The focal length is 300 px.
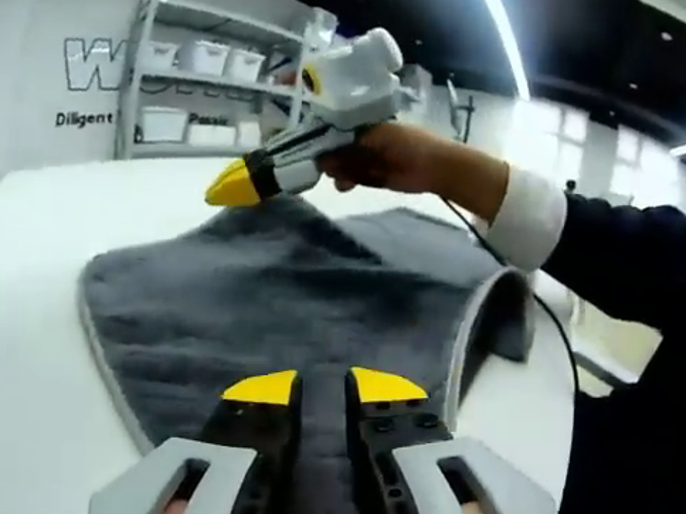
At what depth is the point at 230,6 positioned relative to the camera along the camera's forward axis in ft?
6.68

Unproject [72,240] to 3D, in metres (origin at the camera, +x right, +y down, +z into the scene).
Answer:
(-0.308, -0.014, 0.242)

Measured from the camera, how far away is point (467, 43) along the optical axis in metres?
3.38

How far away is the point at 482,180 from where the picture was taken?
27.3 cm

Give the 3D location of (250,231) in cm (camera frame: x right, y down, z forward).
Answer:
(-10.3, -2.8, 32.3)

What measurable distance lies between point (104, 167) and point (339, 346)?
0.85 metres

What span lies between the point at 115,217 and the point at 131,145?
1780 millimetres

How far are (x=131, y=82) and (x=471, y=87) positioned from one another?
5.92m

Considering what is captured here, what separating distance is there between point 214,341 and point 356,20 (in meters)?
4.46

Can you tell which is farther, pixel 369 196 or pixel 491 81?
pixel 491 81

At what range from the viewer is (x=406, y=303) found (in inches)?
10.17

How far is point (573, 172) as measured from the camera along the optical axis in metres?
4.29

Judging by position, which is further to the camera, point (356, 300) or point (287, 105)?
point (287, 105)

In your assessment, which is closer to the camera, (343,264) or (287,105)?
(343,264)

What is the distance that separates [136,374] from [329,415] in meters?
0.11

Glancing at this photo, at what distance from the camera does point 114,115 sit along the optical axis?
173.1cm

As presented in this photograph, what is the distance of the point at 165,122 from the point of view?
1843mm

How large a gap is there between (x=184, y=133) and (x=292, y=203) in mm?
2368

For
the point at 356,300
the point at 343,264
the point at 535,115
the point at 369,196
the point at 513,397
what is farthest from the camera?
the point at 535,115

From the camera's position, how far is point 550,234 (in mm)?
272

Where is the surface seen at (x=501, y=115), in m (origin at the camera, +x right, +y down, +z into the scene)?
(3.214, -2.736, 4.929)

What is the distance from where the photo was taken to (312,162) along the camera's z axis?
219mm

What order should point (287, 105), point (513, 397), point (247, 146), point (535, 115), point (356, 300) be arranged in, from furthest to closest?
point (535, 115), point (287, 105), point (247, 146), point (356, 300), point (513, 397)
